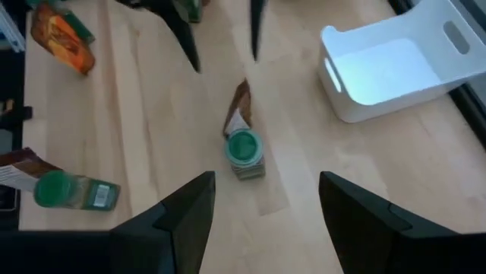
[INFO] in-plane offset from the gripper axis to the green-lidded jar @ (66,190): 9 in left, 4 in down
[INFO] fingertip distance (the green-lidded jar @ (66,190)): 11 in
